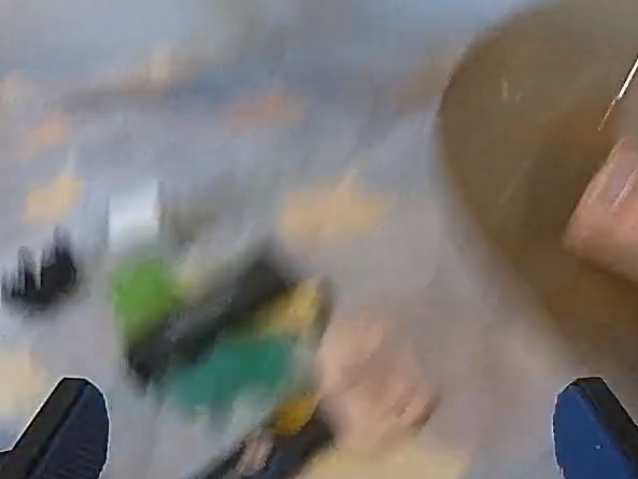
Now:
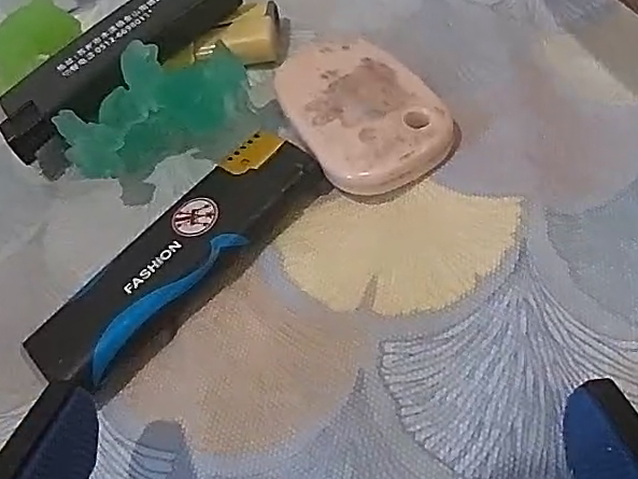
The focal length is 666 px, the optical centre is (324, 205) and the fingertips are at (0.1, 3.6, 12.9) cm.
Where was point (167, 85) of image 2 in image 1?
[243, 356]
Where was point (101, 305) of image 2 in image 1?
out of view
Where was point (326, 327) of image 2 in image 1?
out of view
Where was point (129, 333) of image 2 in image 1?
out of view
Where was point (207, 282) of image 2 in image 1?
out of view
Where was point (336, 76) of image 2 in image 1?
[359, 353]
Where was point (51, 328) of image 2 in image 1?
out of view
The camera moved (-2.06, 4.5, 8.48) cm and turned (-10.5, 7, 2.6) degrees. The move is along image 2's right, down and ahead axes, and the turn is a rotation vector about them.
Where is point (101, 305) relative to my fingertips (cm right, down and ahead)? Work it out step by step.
Match in image 1: out of view, so can't triangulate
Depth by eye ≈ 14.0 cm
Right of the camera ≈ -4.9 cm
Down from the camera ≈ 2.2 cm
Offset = (right, down, depth) − fingertips = (-4.9, 2.2, 14.0) − (0.1, 3.6, 12.9) = (-5.0, -1.4, 1.1) cm
Would the fingertips close on that exact spot? no
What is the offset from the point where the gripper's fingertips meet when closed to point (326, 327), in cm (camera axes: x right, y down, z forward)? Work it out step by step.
Match in image 1: out of view, so can't triangulate
Depth by eye ≈ 13.9 cm
Right of the camera = (x − centre x) × depth / focal length = (326 − 324) × 13.9 / 666 = 0.0 cm
Down from the camera = (y − centre y) × depth / focal length = (327 − 205) × 13.9 / 666 = 2.5 cm
Offset = (right, down, depth) − fingertips = (0.0, 2.5, 13.9) − (0.1, 3.6, 12.9) = (-0.1, -1.1, 1.0) cm
Would the fingertips close on that exact spot? maybe
